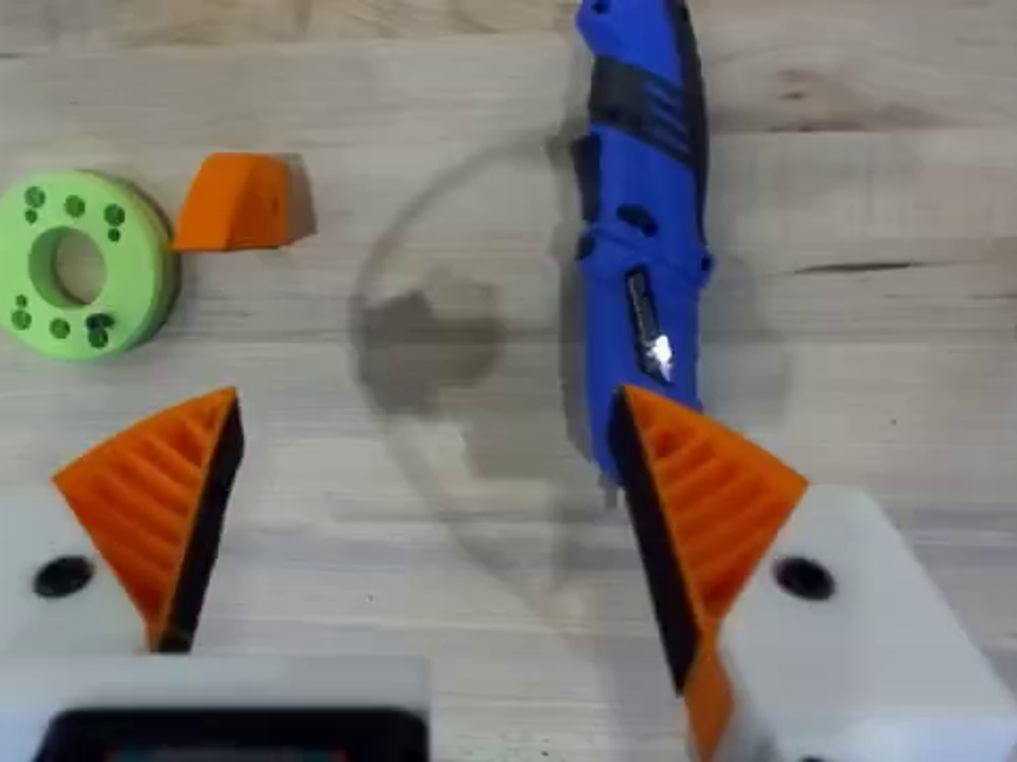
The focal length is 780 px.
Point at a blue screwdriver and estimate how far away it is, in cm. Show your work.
Pixel: (643, 191)
Edge pixels: (579, 240), (704, 237)
Size in pixels = √((704 − 579)² + (240 − 237)²) = 125 px
Real size ≈ 5.0 cm
Distance from the camera = focal length × real size ÷ size in pixels = 780 × 5.0 ÷ 125 = 31.2 cm
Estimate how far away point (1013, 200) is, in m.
0.330
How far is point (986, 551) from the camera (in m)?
0.358
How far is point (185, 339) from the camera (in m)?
0.380
